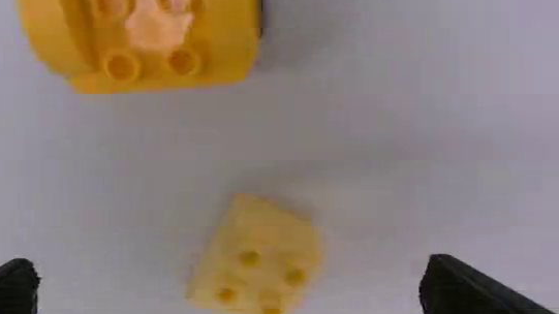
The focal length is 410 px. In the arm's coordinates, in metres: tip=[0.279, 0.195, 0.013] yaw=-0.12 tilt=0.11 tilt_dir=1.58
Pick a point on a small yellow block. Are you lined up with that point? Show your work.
Small yellow block: pixel (256, 264)
Going straight down, the gripper lands at: (234, 186)
Gap right in the image ≈ 0.007 m
Gap up in the image ≈ -0.020 m
Image right, in the arm's axes = (cos(yaw), sin(yaw)) = (cos(-0.12), sin(-0.12)) = (0.993, -0.120)
Image up, in the arm's axes = (-sin(yaw), cos(yaw)) = (0.120, 0.993)
Move = gap right * image right + gap up * image up = 0.007 * (0.993, -0.120) + (-0.020) * (0.120, 0.993) = (0.005, -0.021) m
New position = tip + move = (0.279, 0.195) + (0.005, -0.021) = (0.284, 0.174) m
Distance to move = sqrt(0.005^2 + (-0.021)^2) = 0.022 m
Lined up (within 0.02 m)? 0.022 >= 0.02, so no
